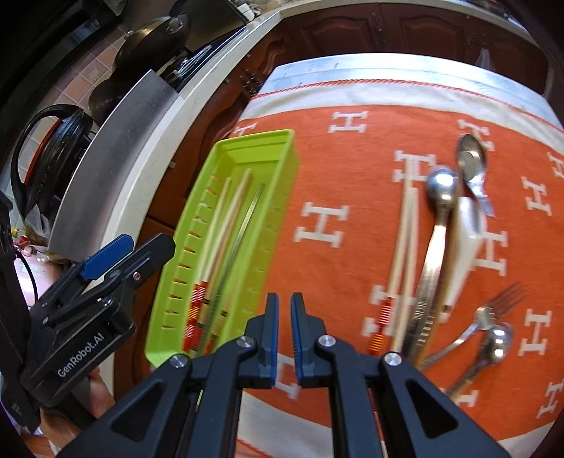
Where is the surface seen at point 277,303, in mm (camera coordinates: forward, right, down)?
(107, -3, 31)

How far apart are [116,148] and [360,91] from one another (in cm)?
38.4

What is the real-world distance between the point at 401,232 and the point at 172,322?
10.75 inches

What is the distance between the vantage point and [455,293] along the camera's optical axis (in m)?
0.13

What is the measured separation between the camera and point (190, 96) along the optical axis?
281mm

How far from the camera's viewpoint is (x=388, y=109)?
0.22 m

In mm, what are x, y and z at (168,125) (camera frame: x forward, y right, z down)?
(263, -177, -181)

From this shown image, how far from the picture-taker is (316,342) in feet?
0.25

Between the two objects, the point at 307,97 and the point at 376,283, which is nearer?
the point at 376,283

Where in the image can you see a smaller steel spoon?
(472, 159)

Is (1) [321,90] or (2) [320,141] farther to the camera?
(1) [321,90]

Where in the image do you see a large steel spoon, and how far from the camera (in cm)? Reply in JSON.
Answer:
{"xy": [437, 218], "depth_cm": 15.6}

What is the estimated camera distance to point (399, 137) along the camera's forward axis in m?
0.20

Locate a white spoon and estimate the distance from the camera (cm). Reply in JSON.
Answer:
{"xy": [462, 243], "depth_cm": 13.2}

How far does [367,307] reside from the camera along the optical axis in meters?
0.17

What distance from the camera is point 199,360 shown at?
71mm

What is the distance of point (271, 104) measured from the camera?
31.6cm

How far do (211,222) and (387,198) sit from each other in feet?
0.69

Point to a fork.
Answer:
[494, 310]

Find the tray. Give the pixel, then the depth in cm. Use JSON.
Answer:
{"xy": [282, 190], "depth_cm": 21.2}

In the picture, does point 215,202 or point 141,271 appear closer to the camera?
point 141,271
